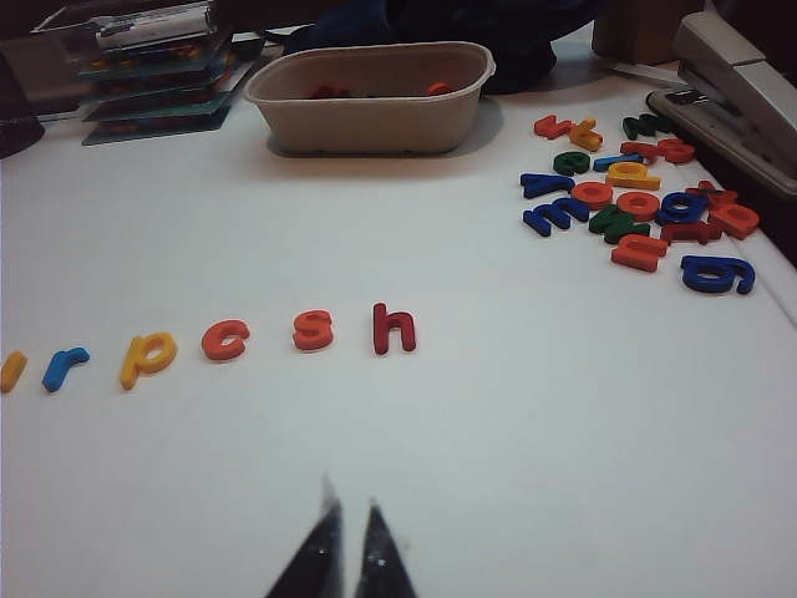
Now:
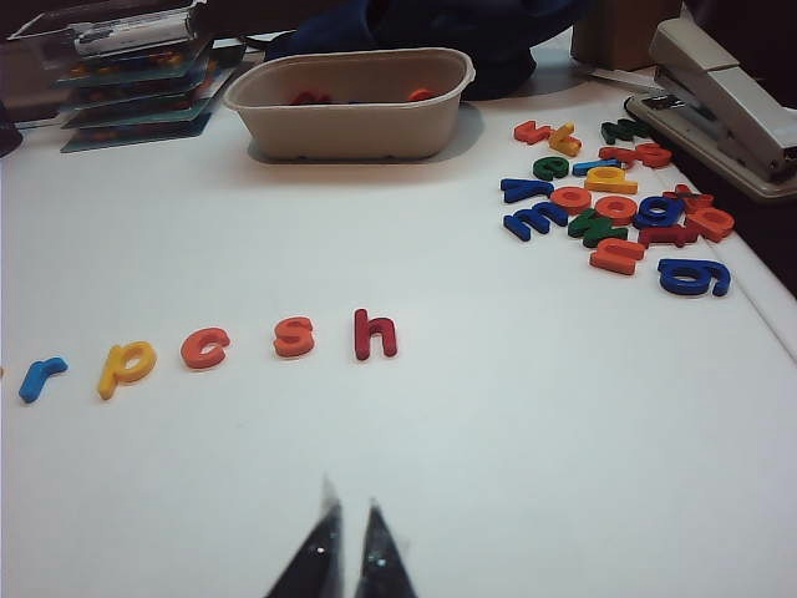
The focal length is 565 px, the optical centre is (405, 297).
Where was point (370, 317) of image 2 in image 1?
[389, 311]
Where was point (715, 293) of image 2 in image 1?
[739, 291]
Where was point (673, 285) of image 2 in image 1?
[695, 283]
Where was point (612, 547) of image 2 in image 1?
[633, 545]
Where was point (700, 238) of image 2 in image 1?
[724, 235]
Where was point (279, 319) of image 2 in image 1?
[298, 312]
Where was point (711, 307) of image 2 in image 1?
[735, 304]
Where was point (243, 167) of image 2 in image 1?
[262, 161]
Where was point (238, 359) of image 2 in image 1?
[257, 351]
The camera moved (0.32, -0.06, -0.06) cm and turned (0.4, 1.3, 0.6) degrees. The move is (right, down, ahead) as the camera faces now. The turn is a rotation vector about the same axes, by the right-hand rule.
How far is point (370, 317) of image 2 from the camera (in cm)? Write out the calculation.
In image 1: (389, 311)
Lens distortion: small
Without the rotation = (389, 311) rotated by (-0.4, -1.3, -0.6) degrees = (376, 315)
Disparity in x = 376 - 370 = 6 px, too small to triangulate
Depth by eye: about 29.8 cm
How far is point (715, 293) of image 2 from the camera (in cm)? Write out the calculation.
In image 1: (739, 291)
Lens distortion: small
Without the rotation = (739, 291) rotated by (-0.4, -1.3, -0.6) degrees = (722, 292)
Disparity in x = 722 - 715 = 7 px, too small to triangulate
Depth by eye: about 28.1 cm
